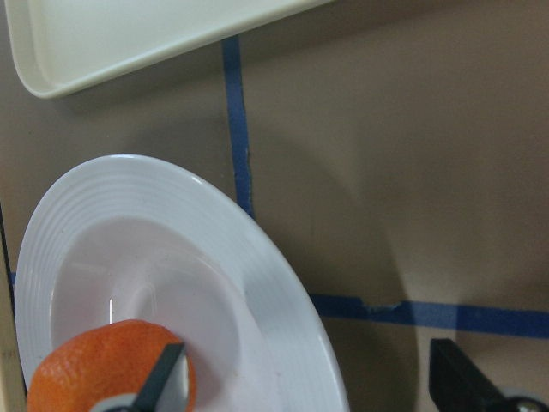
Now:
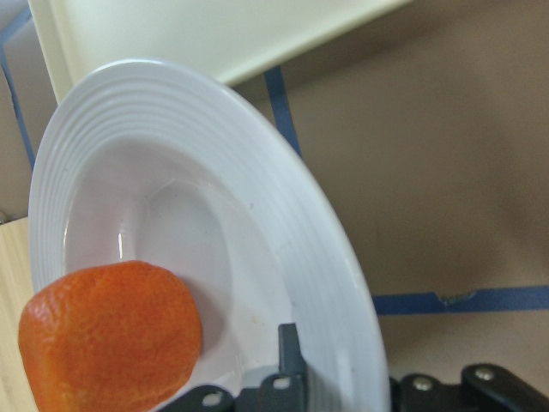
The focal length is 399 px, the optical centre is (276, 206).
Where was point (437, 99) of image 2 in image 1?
[391, 92]
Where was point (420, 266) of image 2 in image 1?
[350, 268]
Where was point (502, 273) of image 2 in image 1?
[429, 287]
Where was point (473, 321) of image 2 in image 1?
[394, 334]
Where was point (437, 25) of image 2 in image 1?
[403, 12]
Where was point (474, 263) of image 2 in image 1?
[403, 273]
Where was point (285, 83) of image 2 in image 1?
[242, 53]
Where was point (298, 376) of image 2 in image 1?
on the gripper
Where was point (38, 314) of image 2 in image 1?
moved
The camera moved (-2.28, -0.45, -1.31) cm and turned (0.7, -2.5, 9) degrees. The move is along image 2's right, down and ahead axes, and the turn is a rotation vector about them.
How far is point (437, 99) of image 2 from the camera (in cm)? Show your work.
In image 1: (391, 92)
Lens distortion: small
Corrected for the turn = (391, 92) rotated by (-0.7, 2.5, -9) degrees = (390, 78)
Parallax in x = 390 − 437 = -47 px
Pixels from centre = 390 − 276 = 114 px
Depth = (focal length × move right − pixels from centre × move ahead) / parallax = (399 × (-2.28) − 114 × (-1.31)) / (-47) = (-909.72 − (-149.34)) / (-47) = -760.38 / (-47) = 16.2 cm
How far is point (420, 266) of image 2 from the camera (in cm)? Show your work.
In image 1: (350, 268)
Lens distortion: small
Corrected for the turn = (350, 268) rotated by (-0.7, 2.5, -9) degrees = (378, 260)
Parallax in x = 378 − 420 = -42 px
Pixels from centre = 378 − 276 = 102 px
Depth = (focal length × move right − pixels from centre × move ahead) / parallax = (399 × (-2.28) − 102 × (-1.31)) / (-42) = (-909.72 − (-133.62)) / (-42) = -776.1 / (-42) = 18.5 cm
